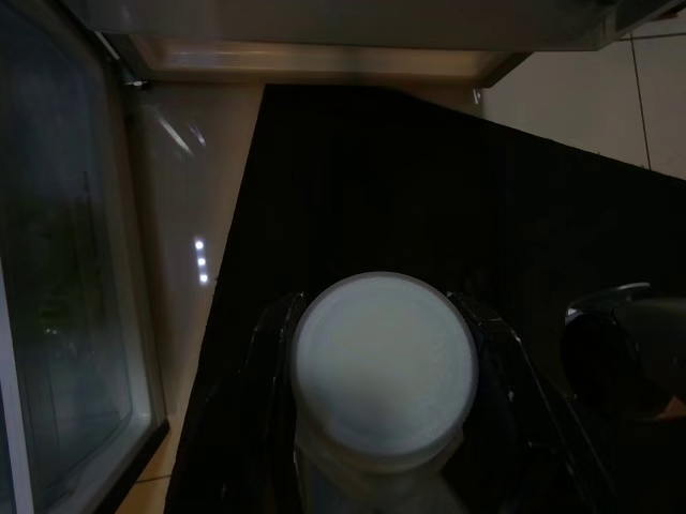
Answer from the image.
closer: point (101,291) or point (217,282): Point (101,291).
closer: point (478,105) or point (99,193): Point (99,193).
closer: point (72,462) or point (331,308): Point (331,308).
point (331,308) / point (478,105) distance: 66.8 centimetres.
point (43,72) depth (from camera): 42.0 centimetres.
